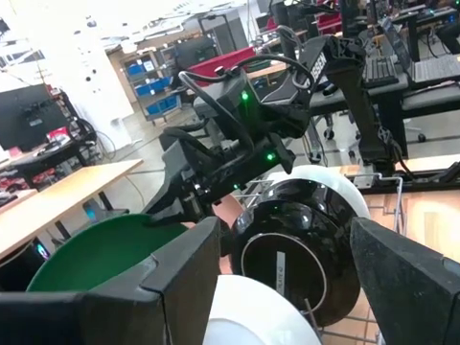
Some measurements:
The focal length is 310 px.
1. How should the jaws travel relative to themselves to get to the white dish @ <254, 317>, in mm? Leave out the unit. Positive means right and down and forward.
[-15, +195, +157]
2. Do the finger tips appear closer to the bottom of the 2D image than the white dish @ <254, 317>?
no
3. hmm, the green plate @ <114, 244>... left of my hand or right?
left
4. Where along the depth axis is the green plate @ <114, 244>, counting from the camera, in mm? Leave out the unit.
398
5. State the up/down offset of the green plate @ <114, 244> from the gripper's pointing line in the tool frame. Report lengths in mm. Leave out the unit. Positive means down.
+165
